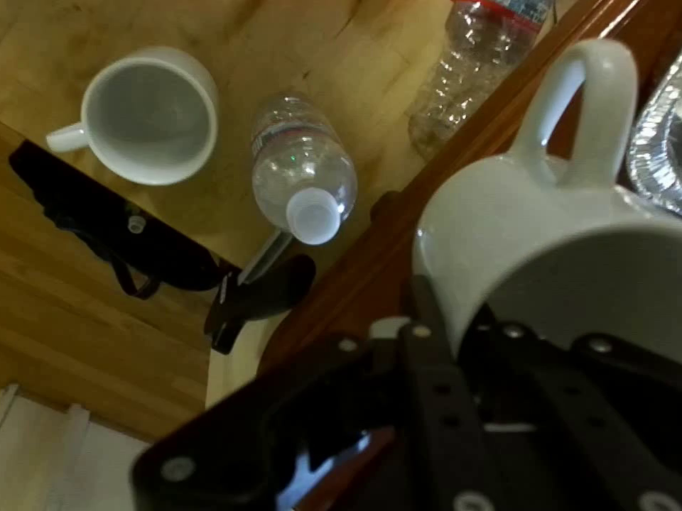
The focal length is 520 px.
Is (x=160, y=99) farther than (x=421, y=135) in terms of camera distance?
No

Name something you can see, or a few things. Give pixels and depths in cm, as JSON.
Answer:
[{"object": "counter", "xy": [354, 295], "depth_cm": 35.7}, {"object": "white mug", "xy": [520, 199], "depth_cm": 14.8}]

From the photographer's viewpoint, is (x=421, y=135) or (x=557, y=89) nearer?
(x=557, y=89)

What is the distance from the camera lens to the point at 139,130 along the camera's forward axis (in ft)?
1.307

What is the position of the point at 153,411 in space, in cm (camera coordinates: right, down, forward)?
(-60.0, 49.8, 166.2)

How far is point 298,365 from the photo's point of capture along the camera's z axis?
11.2 centimetres

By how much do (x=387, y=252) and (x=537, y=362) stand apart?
23.7 cm

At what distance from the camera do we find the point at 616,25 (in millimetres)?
284

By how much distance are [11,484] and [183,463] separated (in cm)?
163.2

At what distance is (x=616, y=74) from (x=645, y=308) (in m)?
0.083

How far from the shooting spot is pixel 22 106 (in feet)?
1.327

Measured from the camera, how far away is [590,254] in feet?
0.611

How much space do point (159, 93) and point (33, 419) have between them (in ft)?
4.801

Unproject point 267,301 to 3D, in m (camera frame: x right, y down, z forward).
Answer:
(-0.058, 0.037, 0.411)

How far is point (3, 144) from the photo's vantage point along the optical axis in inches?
47.55

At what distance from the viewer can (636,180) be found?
0.902 ft

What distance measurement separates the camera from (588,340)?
122mm

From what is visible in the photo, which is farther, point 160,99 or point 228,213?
point 228,213
